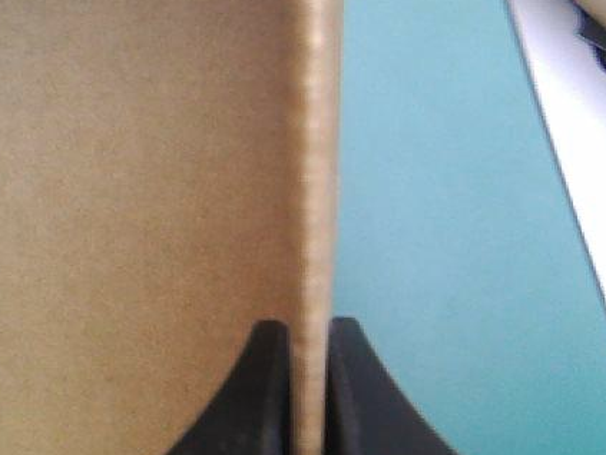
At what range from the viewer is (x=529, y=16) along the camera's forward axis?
1.741 feet

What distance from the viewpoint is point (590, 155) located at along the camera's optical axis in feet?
1.749

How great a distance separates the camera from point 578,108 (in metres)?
0.533

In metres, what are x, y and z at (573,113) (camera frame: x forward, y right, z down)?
(0.532, 0.203, -0.086)

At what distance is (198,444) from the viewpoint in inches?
3.26

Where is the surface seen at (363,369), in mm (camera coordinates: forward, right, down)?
(101, 8, 20)

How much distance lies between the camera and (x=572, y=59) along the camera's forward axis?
0.533 metres

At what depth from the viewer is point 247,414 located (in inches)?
3.50

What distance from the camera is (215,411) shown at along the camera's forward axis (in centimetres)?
9.0

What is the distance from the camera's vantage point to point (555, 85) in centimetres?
53.2

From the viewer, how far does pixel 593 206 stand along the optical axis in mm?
531

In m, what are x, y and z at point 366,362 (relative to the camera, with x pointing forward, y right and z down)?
(0.103, 0.009, 0.019)
